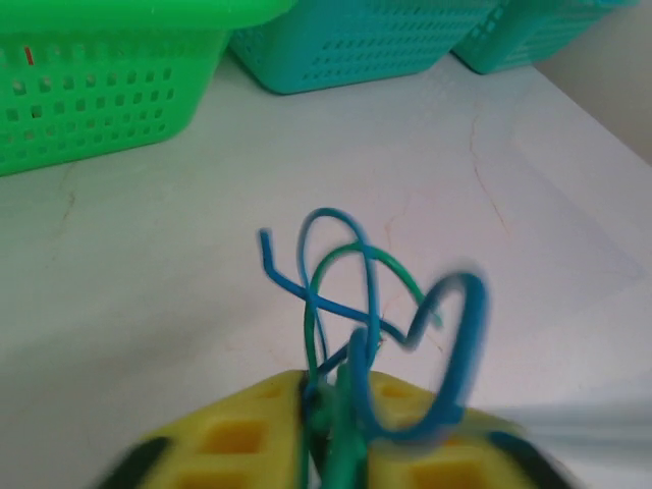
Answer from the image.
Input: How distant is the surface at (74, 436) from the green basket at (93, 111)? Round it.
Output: around 12 cm
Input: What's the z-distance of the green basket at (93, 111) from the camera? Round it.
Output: around 16 cm
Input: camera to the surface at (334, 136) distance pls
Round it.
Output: around 27 cm
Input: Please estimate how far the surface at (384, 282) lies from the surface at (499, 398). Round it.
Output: around 8 cm
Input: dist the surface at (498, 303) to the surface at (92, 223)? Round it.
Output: around 22 cm
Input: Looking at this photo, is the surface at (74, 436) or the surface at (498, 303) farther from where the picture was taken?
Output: the surface at (498, 303)
